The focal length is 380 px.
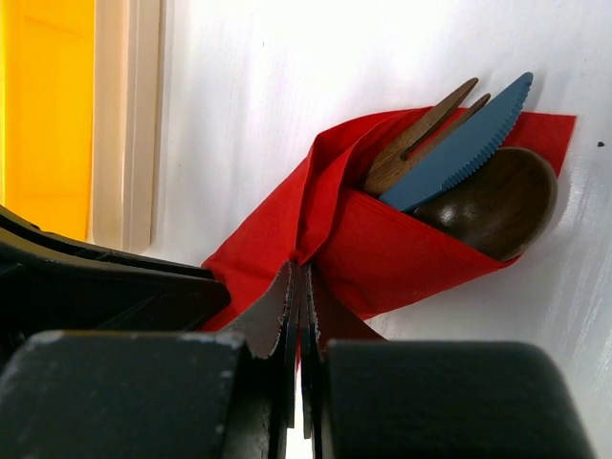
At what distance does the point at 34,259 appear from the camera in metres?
0.123

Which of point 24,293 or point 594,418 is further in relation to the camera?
point 24,293

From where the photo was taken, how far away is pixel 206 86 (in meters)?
0.205

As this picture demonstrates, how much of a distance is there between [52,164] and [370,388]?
1.080ft

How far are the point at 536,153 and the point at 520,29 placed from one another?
4.0 centimetres

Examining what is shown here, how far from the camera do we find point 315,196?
5.56 inches

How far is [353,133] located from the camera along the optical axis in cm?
14.1

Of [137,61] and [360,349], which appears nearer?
[360,349]

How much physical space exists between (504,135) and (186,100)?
0.176 meters

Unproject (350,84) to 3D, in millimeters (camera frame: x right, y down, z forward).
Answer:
(17, -57, 148)

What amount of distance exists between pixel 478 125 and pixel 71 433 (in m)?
0.114

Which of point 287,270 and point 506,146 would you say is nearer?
point 506,146

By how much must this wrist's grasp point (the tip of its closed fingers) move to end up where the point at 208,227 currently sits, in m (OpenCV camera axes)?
(-0.053, -0.019, 0.063)

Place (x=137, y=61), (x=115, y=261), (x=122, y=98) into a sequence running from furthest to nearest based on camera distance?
(x=122, y=98) → (x=137, y=61) → (x=115, y=261)

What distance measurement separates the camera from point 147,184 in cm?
24.6

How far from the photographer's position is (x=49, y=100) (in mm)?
270

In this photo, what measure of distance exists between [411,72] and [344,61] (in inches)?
1.18

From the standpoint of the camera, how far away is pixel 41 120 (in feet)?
0.883

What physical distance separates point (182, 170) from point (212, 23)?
0.083 meters

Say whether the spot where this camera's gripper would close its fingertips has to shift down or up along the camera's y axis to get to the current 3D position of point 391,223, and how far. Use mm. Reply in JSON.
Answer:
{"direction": "up", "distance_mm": 20}

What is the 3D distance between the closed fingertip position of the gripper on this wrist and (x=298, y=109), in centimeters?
7.2

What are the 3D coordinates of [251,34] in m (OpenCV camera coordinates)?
(-0.027, -0.094, 0.180)

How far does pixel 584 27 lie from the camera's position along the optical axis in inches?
3.96

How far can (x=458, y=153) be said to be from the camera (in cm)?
11.0

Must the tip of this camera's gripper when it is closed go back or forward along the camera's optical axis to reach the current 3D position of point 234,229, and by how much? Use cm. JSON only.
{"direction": "forward", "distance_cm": 4.8}

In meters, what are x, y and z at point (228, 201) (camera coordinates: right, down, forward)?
(-0.042, -0.015, 0.200)

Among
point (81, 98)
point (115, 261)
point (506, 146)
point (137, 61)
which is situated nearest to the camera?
point (506, 146)
